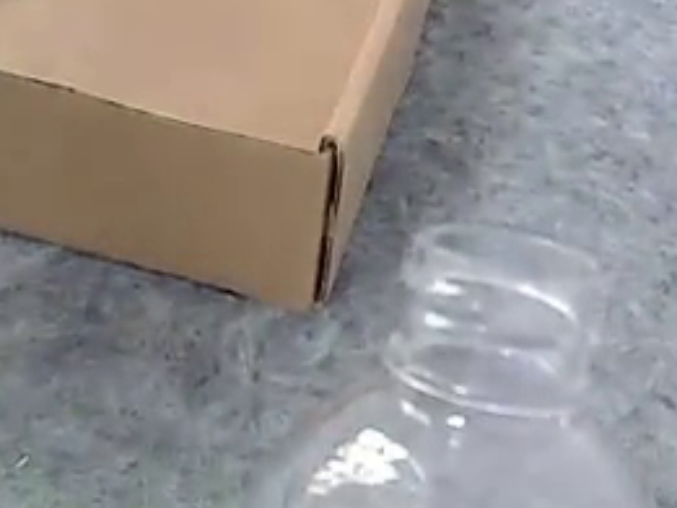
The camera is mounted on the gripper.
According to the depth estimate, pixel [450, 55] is 313 millimeters from the camera.
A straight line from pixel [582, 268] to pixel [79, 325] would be 115 millimeters long.
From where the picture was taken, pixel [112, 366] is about 250 millimeters away.
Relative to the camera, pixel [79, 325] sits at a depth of 257 millimeters.
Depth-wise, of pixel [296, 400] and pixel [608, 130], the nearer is pixel [296, 400].
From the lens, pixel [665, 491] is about 239 millimeters away.
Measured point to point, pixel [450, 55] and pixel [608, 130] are 46 millimeters apart.
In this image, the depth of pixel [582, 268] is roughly 272 millimeters.
